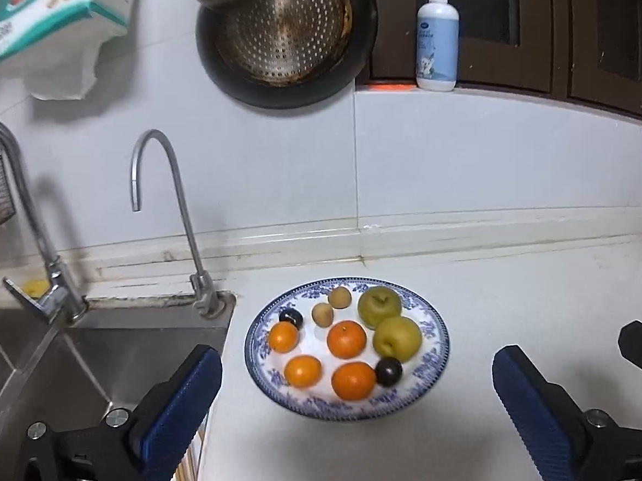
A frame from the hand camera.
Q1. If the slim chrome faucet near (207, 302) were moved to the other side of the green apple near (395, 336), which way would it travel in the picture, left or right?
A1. Right.

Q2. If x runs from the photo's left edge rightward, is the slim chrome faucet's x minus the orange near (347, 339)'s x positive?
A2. No.

